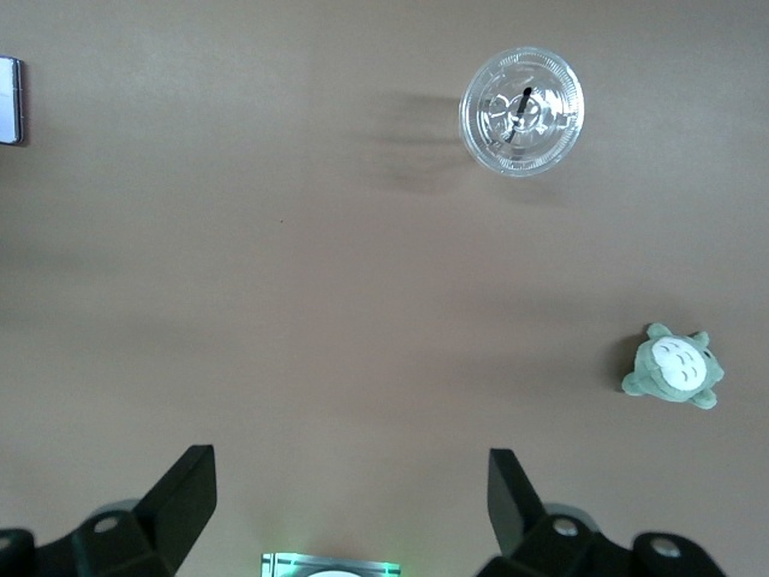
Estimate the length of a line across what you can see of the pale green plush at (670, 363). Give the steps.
True size ~ 11.0 cm
Endpoints: (636, 357), (723, 374)
Size in the image = sqrt((723 - 636)**2 + (374 - 357)**2) = 89 px
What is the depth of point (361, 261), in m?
0.545
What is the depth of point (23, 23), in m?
0.477
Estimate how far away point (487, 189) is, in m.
0.525
